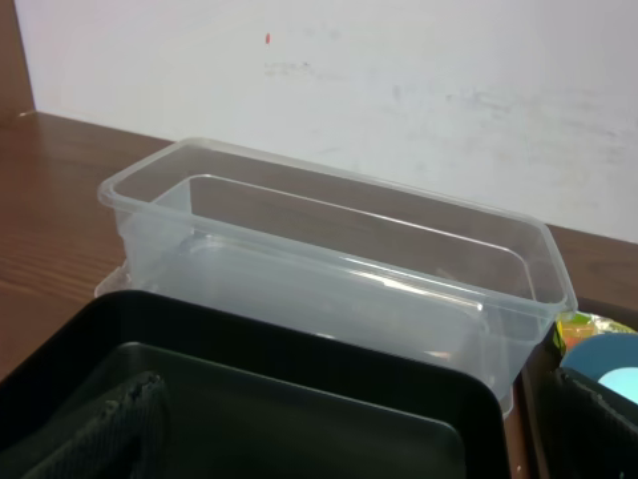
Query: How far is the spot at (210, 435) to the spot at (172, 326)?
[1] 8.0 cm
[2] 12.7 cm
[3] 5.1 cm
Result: 1
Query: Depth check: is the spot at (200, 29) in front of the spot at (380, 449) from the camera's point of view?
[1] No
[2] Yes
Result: 1
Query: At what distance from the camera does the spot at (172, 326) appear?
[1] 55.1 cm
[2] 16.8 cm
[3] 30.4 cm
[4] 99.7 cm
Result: 3
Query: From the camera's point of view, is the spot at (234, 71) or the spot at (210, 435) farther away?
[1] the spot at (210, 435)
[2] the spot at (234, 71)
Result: 2
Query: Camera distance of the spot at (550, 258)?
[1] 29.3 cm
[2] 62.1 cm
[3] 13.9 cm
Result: 1
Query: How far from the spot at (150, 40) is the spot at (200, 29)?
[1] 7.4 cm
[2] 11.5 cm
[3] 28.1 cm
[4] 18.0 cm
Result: 1
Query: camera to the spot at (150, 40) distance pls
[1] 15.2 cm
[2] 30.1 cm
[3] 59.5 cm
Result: 3
